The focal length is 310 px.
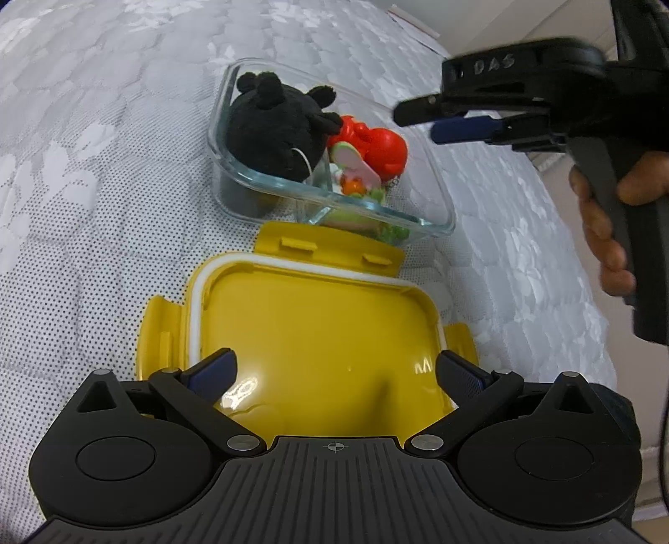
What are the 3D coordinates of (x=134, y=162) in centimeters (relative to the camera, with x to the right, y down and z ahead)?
(-13.4, -7.5, 16.8)

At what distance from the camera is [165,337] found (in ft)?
0.428

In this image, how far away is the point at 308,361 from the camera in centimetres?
17.6

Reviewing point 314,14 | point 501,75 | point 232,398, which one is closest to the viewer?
point 501,75

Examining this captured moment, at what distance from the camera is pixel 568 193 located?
4.288ft

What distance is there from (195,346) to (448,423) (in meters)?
0.122

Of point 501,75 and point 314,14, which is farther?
point 314,14

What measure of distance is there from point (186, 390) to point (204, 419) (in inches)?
0.67

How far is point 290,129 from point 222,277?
9.3cm

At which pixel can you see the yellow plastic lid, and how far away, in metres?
[309,330], 0.186 metres

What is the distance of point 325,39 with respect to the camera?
0.417m

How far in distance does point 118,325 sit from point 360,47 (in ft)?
1.915

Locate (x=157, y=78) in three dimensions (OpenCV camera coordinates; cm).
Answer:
(-15.8, -17.5, 20.4)

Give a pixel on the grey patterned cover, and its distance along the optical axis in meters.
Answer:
(104,209), 0.145 meters

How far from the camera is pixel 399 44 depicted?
65.0 cm

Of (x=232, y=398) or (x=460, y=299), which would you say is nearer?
(x=232, y=398)

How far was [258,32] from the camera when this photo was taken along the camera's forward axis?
0.322 meters

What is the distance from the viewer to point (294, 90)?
0.595 feet

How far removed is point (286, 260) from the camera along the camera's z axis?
193 mm
